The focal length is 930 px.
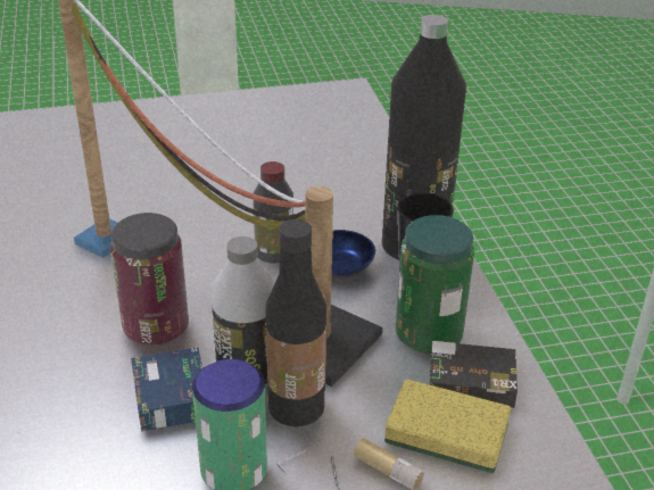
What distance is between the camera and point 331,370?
1015 millimetres

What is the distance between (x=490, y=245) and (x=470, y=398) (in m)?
1.780

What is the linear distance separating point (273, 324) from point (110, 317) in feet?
0.955

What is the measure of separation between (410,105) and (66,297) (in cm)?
47.4

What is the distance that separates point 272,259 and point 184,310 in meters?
0.166

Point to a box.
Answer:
(165, 388)

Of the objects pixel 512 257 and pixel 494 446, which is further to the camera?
pixel 512 257

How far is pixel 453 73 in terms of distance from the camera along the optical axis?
1.066 metres

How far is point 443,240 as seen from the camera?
993 mm

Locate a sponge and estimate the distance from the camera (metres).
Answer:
(448, 425), 0.937 metres

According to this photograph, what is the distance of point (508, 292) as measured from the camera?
8.314ft

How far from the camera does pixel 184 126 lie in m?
1.480

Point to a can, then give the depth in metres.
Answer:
[231, 425], 0.835 metres

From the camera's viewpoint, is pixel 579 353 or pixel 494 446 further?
pixel 579 353

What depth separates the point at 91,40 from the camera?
104.0cm

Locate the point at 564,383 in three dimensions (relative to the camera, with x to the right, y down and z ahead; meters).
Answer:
(0.574, 0.335, 2.254)

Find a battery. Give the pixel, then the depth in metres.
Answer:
(389, 464), 0.905 metres

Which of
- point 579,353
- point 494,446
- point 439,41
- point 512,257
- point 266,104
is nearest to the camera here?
point 494,446

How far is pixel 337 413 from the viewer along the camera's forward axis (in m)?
0.984

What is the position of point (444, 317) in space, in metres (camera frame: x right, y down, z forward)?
(0.129, 0.080, 1.024)

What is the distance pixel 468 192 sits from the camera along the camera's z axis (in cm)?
293.7
